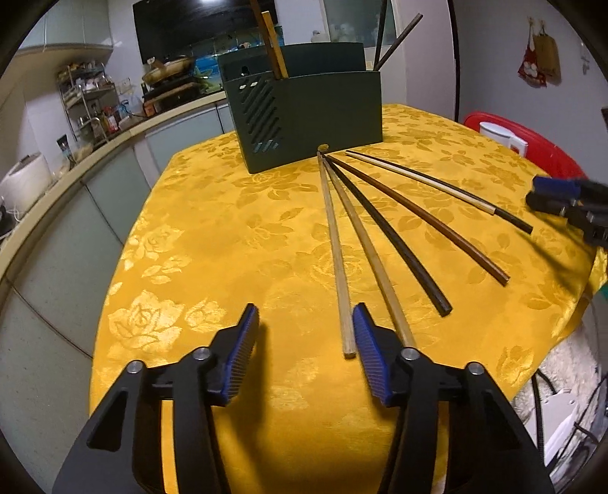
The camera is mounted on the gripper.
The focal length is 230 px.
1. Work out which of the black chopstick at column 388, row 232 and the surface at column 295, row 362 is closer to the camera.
the surface at column 295, row 362
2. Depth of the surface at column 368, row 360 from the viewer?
about 3.4 inches
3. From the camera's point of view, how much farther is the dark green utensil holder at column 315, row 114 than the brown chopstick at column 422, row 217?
about 3.2 inches
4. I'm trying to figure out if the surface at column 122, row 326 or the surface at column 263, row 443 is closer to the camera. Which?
the surface at column 263, row 443
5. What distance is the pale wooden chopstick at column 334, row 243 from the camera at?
about 6.8 inches
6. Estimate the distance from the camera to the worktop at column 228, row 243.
about 7.6 inches
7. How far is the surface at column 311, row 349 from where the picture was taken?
about 4.6 inches
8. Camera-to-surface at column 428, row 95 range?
about 28.9 inches
